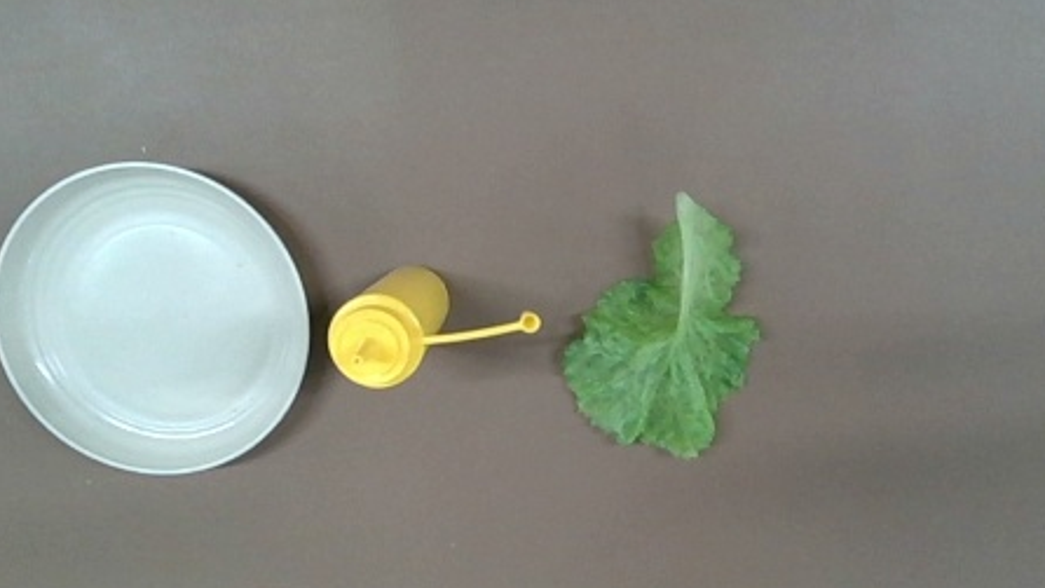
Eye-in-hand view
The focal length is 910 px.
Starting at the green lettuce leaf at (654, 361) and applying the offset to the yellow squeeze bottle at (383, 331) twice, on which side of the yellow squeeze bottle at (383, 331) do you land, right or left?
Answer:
left
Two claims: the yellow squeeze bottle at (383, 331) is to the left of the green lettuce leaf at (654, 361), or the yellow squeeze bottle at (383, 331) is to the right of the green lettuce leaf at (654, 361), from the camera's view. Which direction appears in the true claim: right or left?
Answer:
left
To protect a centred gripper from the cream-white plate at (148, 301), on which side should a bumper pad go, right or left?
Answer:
left
